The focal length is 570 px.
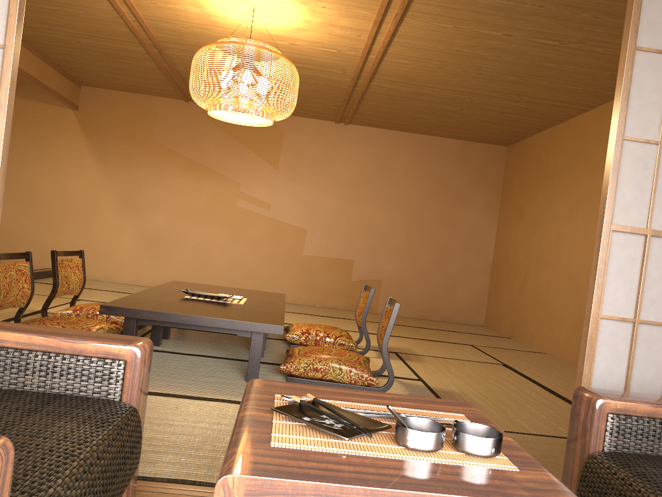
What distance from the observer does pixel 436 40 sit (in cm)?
441

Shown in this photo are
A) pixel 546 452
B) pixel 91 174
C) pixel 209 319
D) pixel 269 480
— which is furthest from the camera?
pixel 91 174

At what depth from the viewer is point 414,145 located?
780 cm

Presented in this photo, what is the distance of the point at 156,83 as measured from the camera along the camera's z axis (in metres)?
6.83

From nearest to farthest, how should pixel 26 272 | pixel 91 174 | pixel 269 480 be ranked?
pixel 269 480 < pixel 26 272 < pixel 91 174

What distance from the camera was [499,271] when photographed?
25.0 ft

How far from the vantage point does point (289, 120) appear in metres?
7.66

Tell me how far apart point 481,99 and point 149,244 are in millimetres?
4533

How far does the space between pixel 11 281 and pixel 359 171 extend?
503cm

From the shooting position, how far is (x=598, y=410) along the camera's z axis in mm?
1450

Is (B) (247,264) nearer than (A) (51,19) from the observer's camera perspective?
No

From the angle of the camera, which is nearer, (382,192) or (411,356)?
(411,356)

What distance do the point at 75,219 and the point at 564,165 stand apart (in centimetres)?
601

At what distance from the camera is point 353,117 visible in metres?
7.32

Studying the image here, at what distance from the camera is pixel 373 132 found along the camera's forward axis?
25.4 feet

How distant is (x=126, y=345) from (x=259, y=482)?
28.2 inches

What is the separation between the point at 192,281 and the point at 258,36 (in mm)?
3756

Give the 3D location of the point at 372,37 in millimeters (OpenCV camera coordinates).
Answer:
(320, -1731, 4471)

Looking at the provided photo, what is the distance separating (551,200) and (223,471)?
619 cm

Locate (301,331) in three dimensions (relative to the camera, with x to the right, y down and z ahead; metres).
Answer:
(-0.23, 0.55, 4.47)

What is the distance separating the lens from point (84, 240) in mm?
7518

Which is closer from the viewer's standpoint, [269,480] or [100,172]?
[269,480]

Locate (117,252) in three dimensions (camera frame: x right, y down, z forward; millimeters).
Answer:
(-2816, -104, 7554)
